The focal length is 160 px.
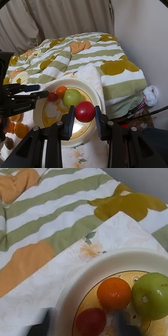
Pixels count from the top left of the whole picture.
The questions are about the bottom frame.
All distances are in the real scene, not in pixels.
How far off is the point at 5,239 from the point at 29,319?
36.3 cm

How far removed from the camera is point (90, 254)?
0.226 metres

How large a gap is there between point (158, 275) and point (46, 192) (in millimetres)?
559

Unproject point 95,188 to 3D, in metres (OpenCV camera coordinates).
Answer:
(0.043, -0.259, 0.602)

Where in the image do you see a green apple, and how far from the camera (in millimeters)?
(154, 296), 139 millimeters

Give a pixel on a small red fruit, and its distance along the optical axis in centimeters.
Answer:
[91,322], 14.0 centimeters

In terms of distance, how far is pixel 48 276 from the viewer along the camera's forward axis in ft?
0.693

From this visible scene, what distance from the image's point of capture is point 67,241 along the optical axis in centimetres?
39.2

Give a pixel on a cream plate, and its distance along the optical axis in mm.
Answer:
(137, 258), 188 mm

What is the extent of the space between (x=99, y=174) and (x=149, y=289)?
24.70 inches

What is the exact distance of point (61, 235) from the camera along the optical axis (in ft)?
1.330

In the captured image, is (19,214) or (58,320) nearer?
(58,320)

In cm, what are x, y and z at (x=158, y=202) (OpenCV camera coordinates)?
(22.2, -15.4, 42.5)

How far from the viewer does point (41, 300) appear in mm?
181

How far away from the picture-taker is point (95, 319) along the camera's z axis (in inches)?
5.63

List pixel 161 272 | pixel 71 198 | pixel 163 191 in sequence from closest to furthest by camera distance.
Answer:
pixel 161 272 < pixel 71 198 < pixel 163 191

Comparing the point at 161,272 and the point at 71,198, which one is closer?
the point at 161,272

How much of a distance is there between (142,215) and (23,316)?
1.227ft

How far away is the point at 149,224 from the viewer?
397mm

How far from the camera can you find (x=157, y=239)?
0.398m
